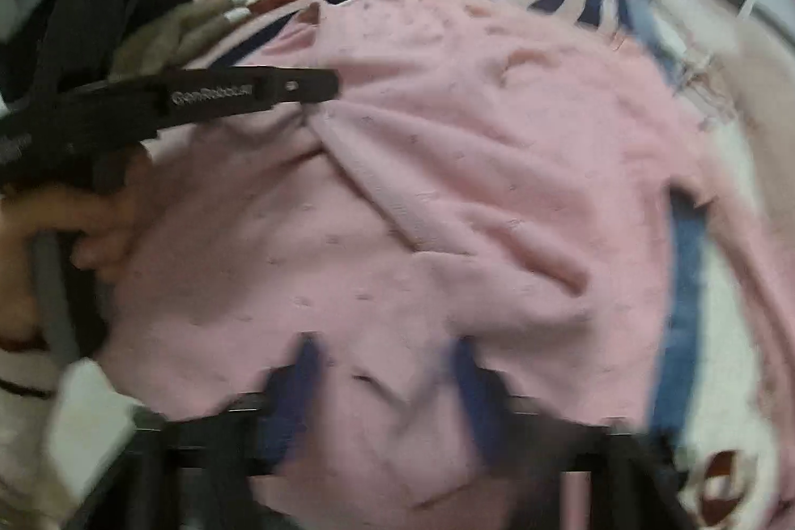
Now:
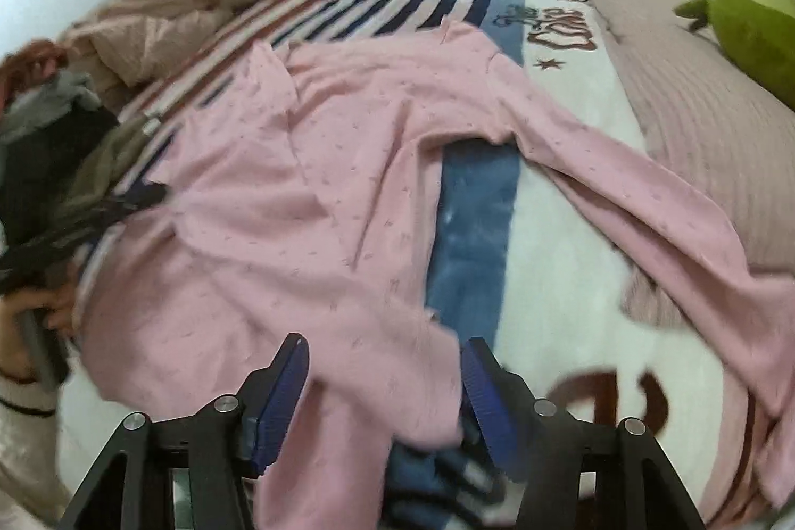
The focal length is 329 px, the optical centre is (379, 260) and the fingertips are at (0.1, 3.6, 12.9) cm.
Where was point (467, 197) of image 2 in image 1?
[677, 254]
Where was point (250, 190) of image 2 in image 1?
[470, 138]
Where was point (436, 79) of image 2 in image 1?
[635, 98]
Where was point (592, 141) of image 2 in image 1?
[760, 235]
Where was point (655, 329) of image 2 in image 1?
[763, 425]
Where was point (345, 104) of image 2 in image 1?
[548, 79]
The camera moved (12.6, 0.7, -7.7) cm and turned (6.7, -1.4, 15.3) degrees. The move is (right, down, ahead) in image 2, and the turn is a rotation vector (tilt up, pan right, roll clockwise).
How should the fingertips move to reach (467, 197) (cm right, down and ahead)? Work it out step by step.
Same point in image 1: (677, 254)
Lens distortion: too large to triangulate
Depth ≈ 21.5 cm
Right of the camera ≈ 6.0 cm
Down from the camera ≈ -4.3 cm
Offset = (right, down, depth) − fingertips = (6.0, -4.3, 21.5) − (0.1, 3.6, 12.9) = (5.9, -7.9, 8.6) cm
Between the fingers? no
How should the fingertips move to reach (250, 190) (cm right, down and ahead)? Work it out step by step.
Same point in image 1: (470, 138)
Lens distortion: small
Without the rotation = (470, 138) rotated by (-6.7, 1.4, -15.3) degrees = (446, 159)
Shift in x = 446 − 250 = 196 px
Pixels from centre = 446 − 379 = 67 px
Depth = (focal length × move right − pixels from centre × move ahead) / shift = (329 × 12.6 − 67 × (-7.7)) / 196 = (4145.4 − (-515.9)) / 196 = 4661.3 / 196 = 23.8 cm
Right of the camera ≈ -10.0 cm
Down from the camera ≈ -5.4 cm
Offset = (right, down, depth) − fingertips = (-10.0, -5.4, 23.8) − (0.1, 3.6, 12.9) = (-10.1, -9.0, 10.9) cm
Between the fingers? no
